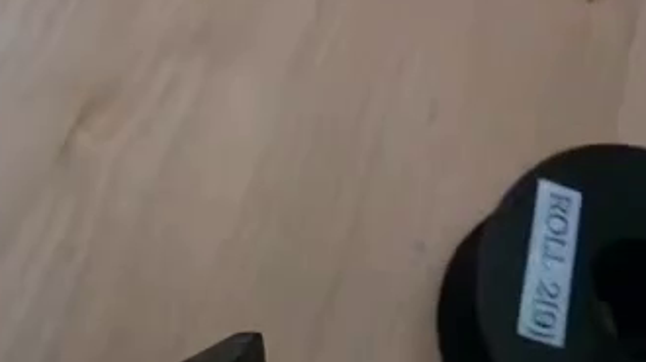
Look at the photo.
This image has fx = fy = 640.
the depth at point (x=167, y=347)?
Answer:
14 cm
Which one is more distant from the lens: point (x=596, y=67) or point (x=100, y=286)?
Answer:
point (x=596, y=67)
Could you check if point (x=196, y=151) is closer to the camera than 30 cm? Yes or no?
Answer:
yes
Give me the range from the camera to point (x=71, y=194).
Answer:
15 cm
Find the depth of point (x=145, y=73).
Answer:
17 cm
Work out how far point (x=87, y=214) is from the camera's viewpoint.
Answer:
15 cm
